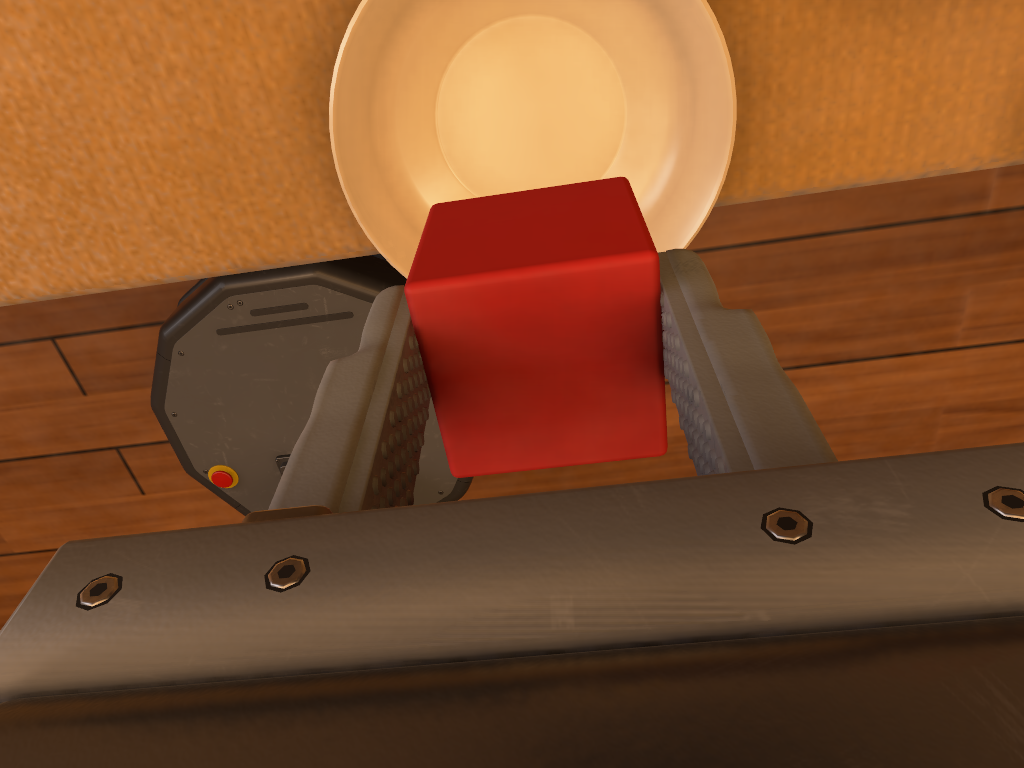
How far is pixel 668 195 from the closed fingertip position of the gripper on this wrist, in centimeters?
22.1

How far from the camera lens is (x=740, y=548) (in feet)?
0.223

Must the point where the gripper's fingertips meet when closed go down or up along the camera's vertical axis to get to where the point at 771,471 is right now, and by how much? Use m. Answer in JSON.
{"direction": "down", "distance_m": 0.027}

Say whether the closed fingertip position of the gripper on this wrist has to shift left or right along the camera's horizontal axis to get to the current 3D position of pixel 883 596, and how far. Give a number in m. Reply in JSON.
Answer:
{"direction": "right", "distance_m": 0.026}

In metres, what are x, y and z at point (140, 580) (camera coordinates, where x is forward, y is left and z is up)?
(0.076, 0.040, -0.021)

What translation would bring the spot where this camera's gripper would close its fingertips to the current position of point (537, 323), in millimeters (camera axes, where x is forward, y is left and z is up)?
(-20, 1, -5)

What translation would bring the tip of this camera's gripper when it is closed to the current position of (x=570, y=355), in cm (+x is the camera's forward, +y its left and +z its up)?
(-1.6, -0.6, -1.2)

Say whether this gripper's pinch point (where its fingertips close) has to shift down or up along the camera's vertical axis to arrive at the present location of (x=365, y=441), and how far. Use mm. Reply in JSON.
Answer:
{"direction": "down", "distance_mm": 27}

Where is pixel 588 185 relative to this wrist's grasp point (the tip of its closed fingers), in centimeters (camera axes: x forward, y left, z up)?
(1.0, -1.2, 3.0)

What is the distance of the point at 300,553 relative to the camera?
0.076 metres

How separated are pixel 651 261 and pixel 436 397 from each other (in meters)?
0.053

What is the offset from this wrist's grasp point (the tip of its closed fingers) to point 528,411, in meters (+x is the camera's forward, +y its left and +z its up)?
(-0.008, 0.003, -0.023)

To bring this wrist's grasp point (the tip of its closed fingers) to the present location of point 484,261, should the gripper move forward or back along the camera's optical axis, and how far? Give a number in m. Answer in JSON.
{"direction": "back", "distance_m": 0.020}

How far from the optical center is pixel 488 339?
145 millimetres

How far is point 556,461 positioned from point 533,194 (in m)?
0.065

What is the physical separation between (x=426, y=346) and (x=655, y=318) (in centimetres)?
4.6

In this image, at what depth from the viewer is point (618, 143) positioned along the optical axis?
1.187ft

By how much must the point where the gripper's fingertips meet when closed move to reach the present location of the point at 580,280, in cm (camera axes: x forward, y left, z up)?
(-2.5, -0.7, 0.2)

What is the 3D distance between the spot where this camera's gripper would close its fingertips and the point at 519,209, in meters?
0.024

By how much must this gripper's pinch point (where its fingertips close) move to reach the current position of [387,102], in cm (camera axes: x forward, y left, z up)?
(17.9, 6.5, 11.7)
